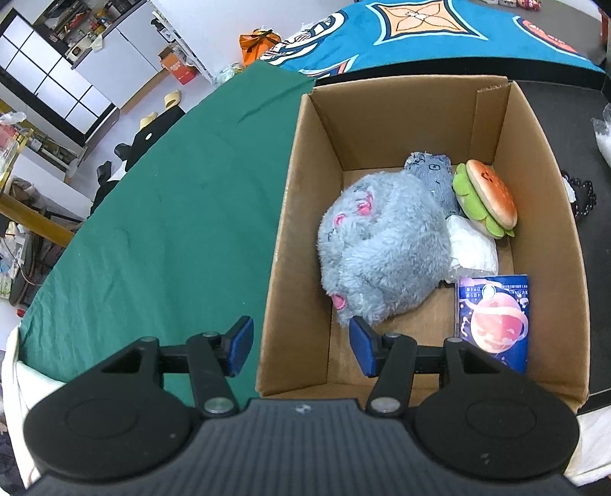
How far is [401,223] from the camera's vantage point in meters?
0.142

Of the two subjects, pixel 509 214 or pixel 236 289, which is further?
pixel 236 289

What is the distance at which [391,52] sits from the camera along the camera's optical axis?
1.062 ft

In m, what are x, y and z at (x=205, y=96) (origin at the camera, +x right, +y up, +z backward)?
(-0.564, 0.917, -1.397)

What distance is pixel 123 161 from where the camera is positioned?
153.5cm

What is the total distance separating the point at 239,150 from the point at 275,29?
1.273 meters

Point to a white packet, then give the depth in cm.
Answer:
(474, 252), 15.9 cm

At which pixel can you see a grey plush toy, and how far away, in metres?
(382, 248), 0.142 metres

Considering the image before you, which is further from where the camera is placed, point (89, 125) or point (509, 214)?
point (89, 125)

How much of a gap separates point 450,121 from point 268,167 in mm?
212

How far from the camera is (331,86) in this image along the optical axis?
173 millimetres

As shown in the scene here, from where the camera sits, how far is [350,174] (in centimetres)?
25.1

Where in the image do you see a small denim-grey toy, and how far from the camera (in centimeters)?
(432, 172), 19.7 centimeters

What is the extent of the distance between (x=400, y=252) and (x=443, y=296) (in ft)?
0.225

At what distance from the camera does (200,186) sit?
36.4cm

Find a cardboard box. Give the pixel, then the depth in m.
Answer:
(290, 214), 0.149 m

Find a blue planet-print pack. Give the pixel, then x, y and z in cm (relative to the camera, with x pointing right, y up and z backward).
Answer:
[497, 317], at (11.8, -3.8, -14.0)

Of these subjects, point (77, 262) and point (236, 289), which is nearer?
point (236, 289)

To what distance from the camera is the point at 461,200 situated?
16.6cm

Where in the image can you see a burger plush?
(485, 198)

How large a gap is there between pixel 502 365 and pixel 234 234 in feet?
0.922

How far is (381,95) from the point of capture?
171 millimetres

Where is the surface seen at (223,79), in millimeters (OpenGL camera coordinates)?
(-364, 808, -1102)
